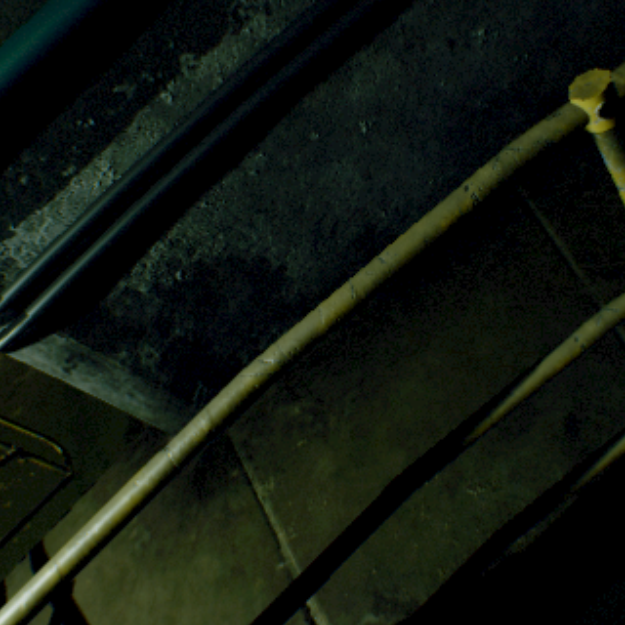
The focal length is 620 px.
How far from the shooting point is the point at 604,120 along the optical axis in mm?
897

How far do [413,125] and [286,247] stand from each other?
0.72 metres

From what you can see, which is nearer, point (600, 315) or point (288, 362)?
point (288, 362)

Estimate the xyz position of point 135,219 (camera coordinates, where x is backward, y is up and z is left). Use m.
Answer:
(-2.23, 0.33, 0.59)

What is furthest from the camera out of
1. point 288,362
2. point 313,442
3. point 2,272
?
point 313,442

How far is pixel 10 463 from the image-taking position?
249 inches

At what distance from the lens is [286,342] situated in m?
1.05

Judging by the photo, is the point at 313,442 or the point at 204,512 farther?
the point at 204,512

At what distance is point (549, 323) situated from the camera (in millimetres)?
2182

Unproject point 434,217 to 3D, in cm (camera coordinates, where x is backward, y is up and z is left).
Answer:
(-98, 15, -20)

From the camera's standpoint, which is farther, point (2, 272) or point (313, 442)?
point (313, 442)

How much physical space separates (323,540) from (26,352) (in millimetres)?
1282

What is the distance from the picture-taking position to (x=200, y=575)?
2662mm

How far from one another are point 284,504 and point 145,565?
2.45ft

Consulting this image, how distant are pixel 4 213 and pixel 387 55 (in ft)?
4.66

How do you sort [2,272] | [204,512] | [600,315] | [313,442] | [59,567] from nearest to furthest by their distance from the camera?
1. [59,567]
2. [600,315]
3. [2,272]
4. [313,442]
5. [204,512]

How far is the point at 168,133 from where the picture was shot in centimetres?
214

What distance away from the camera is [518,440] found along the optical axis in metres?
2.05

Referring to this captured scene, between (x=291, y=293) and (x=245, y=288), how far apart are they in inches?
8.5

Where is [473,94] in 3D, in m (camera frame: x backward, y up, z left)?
(-2.41, 0.90, -0.67)

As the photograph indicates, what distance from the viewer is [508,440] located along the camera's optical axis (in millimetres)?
2069

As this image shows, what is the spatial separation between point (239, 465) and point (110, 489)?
870 mm

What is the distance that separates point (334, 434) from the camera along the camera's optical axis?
8.47 ft
